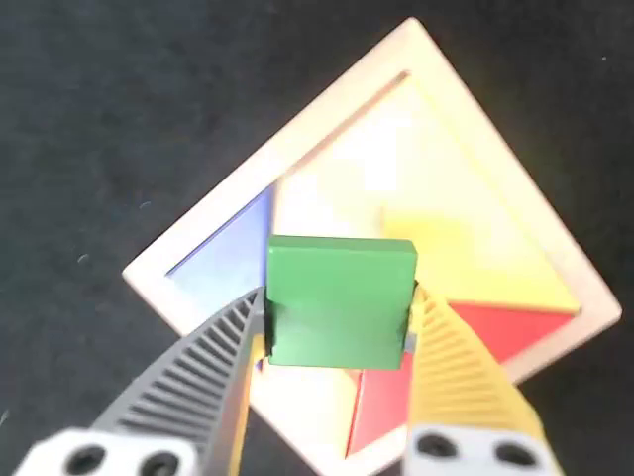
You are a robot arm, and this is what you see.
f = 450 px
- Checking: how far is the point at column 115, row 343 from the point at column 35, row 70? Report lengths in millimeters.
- Around 99 mm, point to point.
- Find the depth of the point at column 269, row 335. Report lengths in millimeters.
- Looks like 120 mm.
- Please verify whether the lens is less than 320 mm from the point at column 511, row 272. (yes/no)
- yes
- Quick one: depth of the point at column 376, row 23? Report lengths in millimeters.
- The point at column 376, row 23 sits about 132 mm away.
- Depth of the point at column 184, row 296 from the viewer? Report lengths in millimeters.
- Close to 155 mm.
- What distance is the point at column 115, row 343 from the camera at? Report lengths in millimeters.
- Roughly 172 mm.
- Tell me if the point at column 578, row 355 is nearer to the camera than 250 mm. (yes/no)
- yes
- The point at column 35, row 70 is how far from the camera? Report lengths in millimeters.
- Depth: 145 mm.
